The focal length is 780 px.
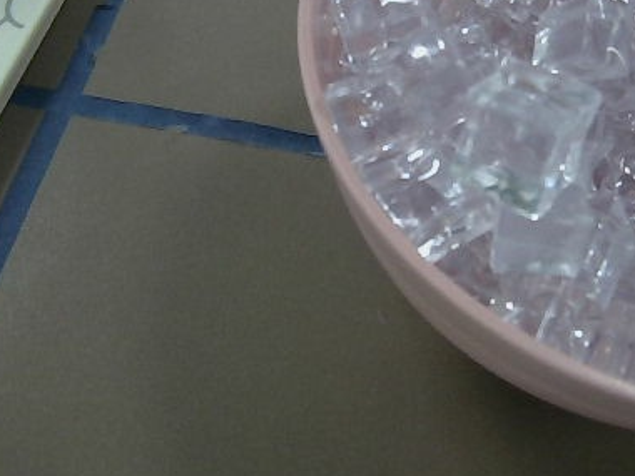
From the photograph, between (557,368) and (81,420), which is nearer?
(557,368)

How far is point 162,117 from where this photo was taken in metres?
0.293

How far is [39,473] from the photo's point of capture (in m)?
0.236

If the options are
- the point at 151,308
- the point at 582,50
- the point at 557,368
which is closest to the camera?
the point at 557,368

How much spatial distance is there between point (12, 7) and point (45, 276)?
12.1cm

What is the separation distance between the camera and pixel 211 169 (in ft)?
0.928

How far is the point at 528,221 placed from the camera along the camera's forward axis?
17.8cm

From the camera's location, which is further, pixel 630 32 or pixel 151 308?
pixel 151 308

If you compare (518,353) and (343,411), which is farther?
(343,411)

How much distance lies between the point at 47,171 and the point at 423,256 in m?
0.169

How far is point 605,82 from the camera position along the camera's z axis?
8.87 inches

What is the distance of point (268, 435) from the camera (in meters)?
0.240

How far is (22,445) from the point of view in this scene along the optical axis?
0.786 feet

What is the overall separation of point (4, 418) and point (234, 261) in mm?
83

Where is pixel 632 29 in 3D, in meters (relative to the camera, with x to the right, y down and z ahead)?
(0.098, -0.065, 0.233)

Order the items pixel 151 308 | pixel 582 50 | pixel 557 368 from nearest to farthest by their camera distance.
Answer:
pixel 557 368
pixel 582 50
pixel 151 308

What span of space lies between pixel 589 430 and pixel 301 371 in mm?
91

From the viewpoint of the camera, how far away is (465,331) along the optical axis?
17.7cm

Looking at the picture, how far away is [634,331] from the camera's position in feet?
0.615

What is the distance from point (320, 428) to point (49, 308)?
3.76 inches

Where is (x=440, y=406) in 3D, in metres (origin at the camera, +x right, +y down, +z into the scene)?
(0.038, 0.052, 0.243)

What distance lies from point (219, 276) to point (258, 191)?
0.114 feet

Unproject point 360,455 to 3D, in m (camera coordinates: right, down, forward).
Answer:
(0.013, 0.065, 0.237)
